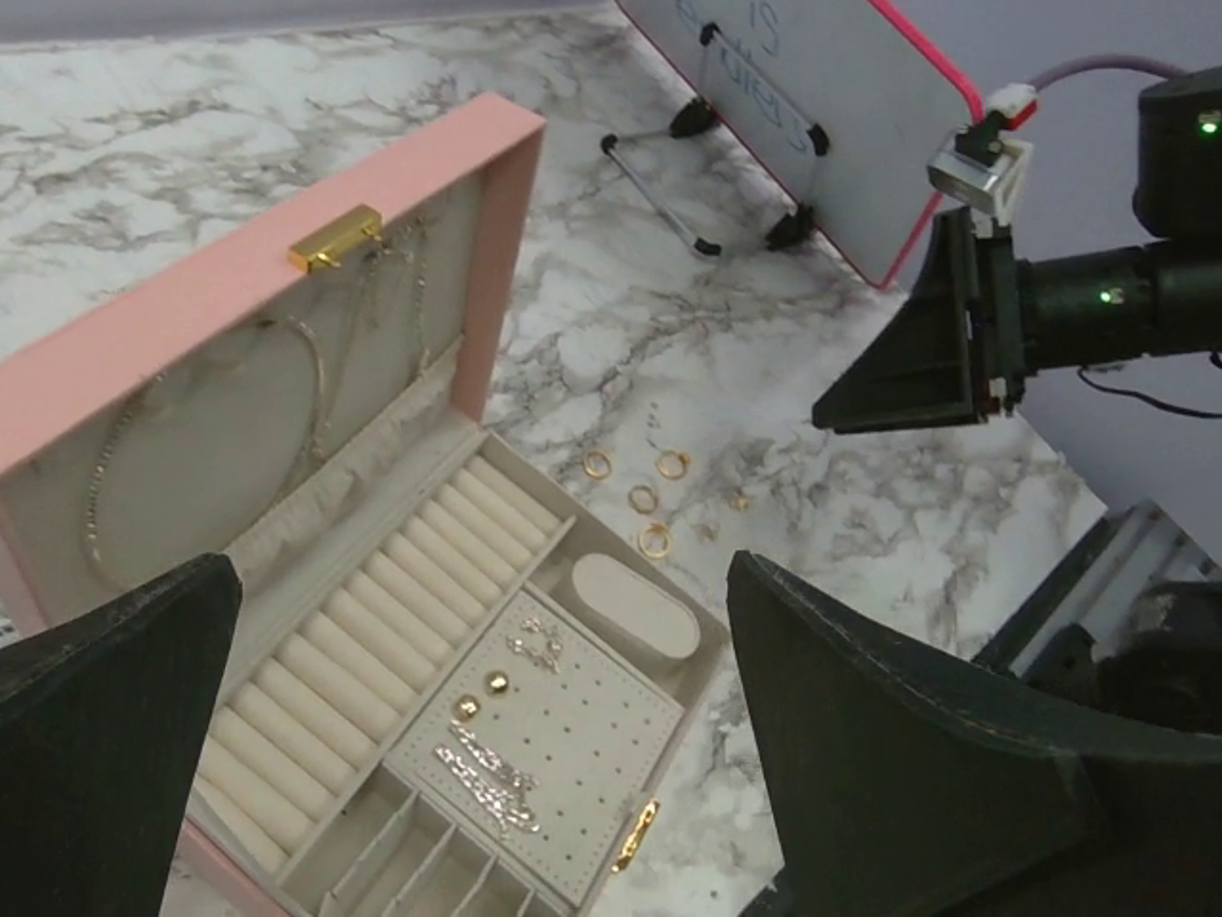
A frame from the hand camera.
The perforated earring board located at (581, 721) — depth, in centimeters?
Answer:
Looks like 37.0 centimeters.
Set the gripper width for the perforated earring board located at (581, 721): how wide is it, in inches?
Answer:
That'd be about 3.7 inches.
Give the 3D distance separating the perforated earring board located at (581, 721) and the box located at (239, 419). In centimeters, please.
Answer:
They're about 20.2 centimeters apart.
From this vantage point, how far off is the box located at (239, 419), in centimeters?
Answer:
Maybe 27.1 centimeters.
